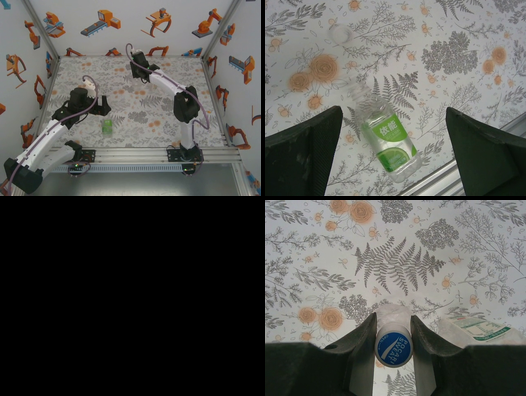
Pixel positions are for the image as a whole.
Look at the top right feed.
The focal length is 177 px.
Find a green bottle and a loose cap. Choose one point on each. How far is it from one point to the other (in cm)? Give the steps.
Green bottle: at (389, 144), depth ≈ 25.3 cm
Loose cap: at (340, 34), depth ≈ 29.2 cm
Gap across the image ≈ 18.9 cm
Depth gap = 29.2 - 25.3 = 3.9 cm
Total distance = √(gap across the image² + depth gap²) = √(18.9² + 3.9²) = 19.3 cm
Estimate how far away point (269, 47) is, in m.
0.261
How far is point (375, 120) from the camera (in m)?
0.255
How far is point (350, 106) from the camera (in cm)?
29.4
